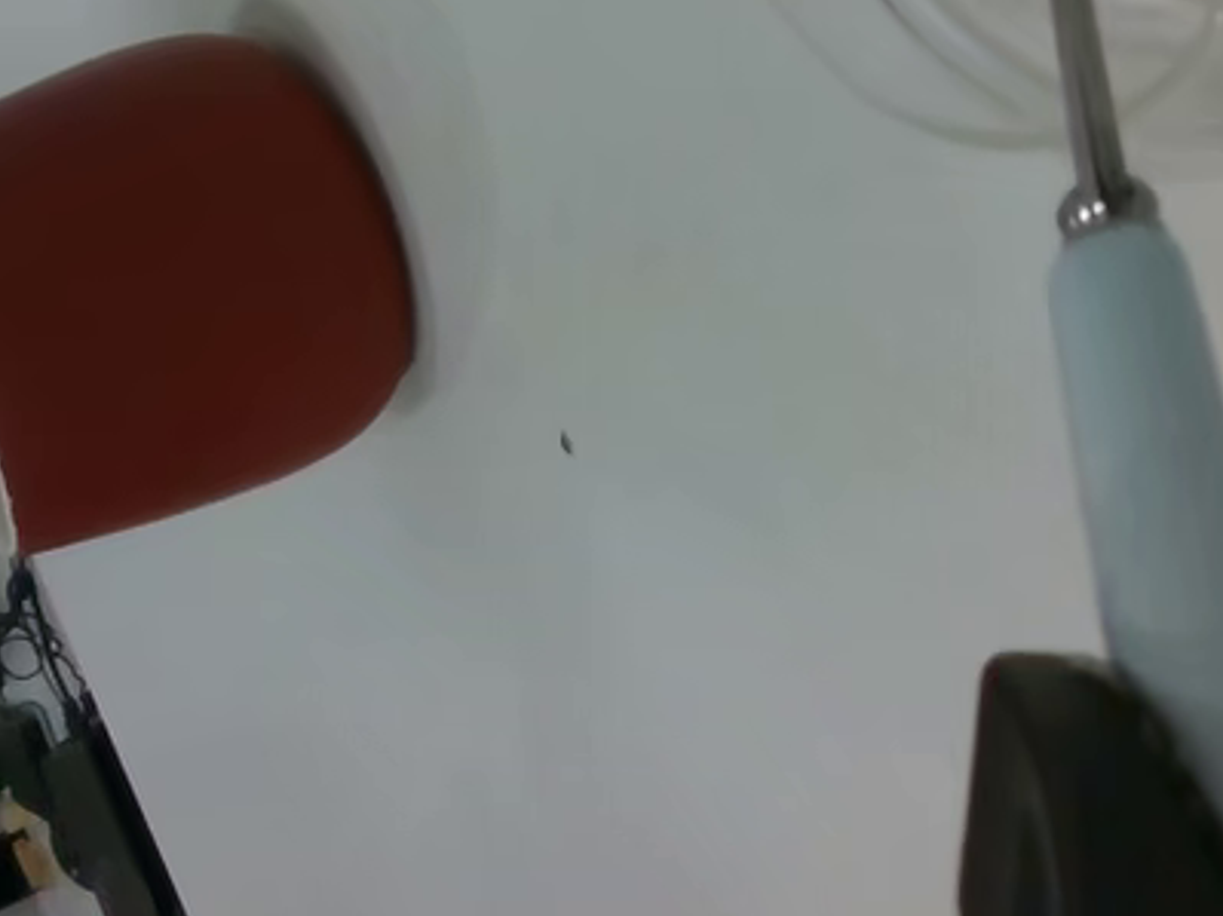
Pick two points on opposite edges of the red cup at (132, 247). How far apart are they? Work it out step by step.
Actual size ≈ 8.9 cm
Endpoints: (65, 75), (228, 494)
Size in the image = √((228 − 65)² + (494 − 75)²) = 450 px
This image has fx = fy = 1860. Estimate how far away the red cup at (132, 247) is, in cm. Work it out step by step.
Distance = focal length × actual size / size in the image = 1860 × 8.9 / 450 = 36.8 cm
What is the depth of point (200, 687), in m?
0.70
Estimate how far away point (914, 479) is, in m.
0.25
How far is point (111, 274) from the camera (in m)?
0.34
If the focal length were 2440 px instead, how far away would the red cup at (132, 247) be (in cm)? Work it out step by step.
Distance = focal length × actual size / size in the image = 2440 × 8.9 / 450 = 48.3 cm
